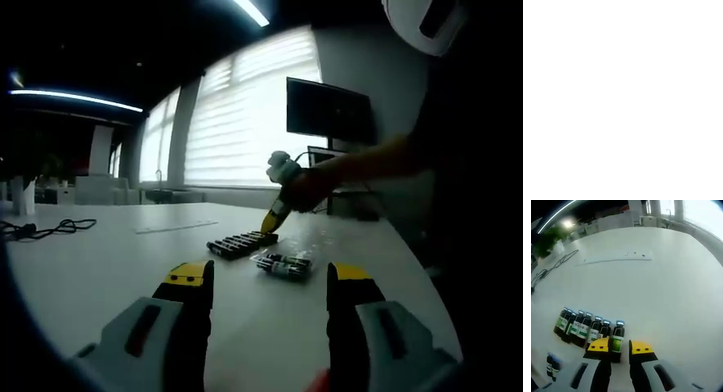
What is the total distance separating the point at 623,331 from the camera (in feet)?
0.41

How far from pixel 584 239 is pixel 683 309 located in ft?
2.70

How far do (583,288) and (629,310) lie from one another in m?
0.14

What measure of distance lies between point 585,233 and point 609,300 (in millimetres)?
4532

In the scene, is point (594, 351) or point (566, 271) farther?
point (566, 271)

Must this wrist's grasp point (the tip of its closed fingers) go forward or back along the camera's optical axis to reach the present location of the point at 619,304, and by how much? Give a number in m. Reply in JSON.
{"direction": "forward", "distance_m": 0.040}

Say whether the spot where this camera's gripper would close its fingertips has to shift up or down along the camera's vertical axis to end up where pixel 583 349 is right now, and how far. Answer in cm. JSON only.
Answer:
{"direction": "down", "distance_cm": 4.2}

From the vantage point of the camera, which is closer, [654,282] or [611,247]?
[654,282]

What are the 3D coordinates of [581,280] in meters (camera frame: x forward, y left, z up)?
(0.230, 0.138, 0.049)

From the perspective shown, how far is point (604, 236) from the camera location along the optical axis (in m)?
0.48

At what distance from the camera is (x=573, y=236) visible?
2.69 metres

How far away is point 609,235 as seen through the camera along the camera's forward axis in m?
0.46

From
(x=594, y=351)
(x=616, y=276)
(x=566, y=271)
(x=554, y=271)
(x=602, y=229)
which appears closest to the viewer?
(x=594, y=351)

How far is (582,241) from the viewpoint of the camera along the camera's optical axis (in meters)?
0.53

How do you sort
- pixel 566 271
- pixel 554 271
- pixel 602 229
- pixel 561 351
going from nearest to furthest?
pixel 561 351, pixel 566 271, pixel 554 271, pixel 602 229

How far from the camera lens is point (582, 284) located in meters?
0.22

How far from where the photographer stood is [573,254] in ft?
1.26

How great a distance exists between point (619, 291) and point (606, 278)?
6.0 centimetres

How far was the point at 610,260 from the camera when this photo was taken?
0.863 ft

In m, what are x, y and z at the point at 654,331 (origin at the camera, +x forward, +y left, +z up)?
(0.130, -0.047, -0.059)

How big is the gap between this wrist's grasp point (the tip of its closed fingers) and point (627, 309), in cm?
4.8

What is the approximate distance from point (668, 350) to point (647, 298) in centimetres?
10.7

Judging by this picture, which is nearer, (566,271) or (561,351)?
(561,351)

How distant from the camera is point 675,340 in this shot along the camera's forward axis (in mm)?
113

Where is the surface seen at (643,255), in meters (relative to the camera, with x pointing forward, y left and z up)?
(0.256, -0.055, 0.133)

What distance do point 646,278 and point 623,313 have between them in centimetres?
9.9

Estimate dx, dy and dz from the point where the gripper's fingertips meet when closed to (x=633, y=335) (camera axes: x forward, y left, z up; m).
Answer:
(0.004, -0.007, -0.007)
